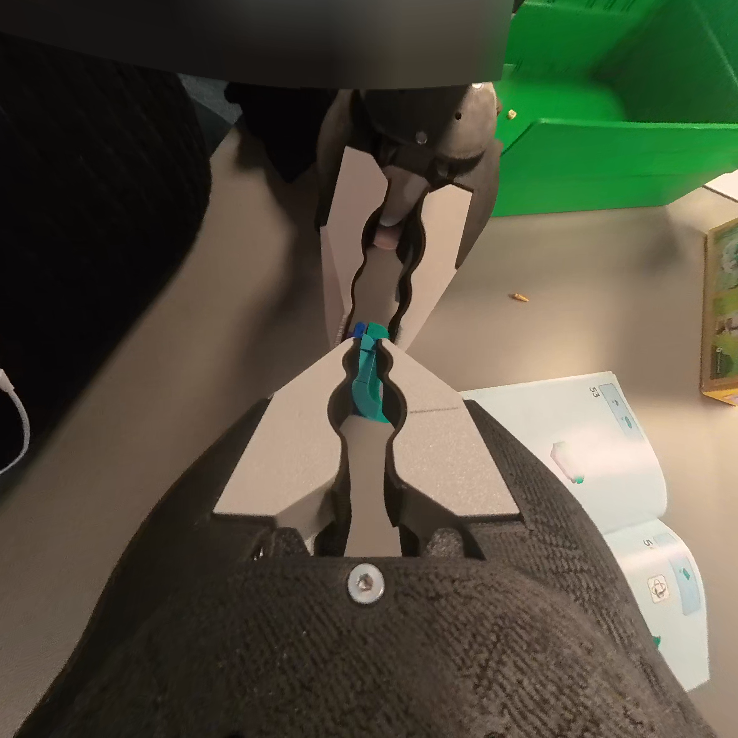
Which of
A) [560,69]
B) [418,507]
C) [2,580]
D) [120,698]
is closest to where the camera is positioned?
[120,698]

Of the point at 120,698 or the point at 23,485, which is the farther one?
the point at 23,485

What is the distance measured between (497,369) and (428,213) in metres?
0.151

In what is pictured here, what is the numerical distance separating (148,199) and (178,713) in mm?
229

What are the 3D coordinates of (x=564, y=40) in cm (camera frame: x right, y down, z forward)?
(21.0, -35.2, 33.2)

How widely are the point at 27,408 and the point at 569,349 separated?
1.265ft

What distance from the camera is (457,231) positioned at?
0.528ft

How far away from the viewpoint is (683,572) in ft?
0.762

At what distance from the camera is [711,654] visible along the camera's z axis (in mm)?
242

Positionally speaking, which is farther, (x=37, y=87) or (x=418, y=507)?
(x=37, y=87)

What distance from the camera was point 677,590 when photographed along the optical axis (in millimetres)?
228

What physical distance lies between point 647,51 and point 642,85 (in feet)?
0.100

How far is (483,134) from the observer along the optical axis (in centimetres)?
15.7

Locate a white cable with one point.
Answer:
(26,430)

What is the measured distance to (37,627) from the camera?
0.168m

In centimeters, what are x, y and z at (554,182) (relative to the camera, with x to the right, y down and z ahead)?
(15.1, -15.1, 25.1)

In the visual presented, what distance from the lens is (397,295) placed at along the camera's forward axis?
0.199 m

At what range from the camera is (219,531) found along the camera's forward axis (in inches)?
2.43
